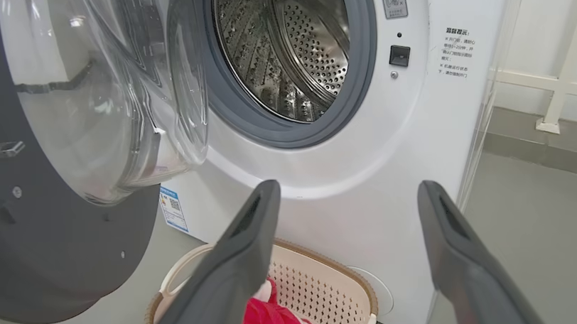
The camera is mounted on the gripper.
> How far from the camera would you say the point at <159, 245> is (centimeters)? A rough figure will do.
About 82 centimeters
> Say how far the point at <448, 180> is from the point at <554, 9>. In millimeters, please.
About 1081 millimeters
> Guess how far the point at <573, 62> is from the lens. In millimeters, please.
About 978 millimeters
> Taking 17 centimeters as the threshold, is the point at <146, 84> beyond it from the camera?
Yes
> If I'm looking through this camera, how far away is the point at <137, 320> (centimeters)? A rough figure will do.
About 65 centimeters
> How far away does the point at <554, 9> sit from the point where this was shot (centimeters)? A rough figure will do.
About 103 centimeters
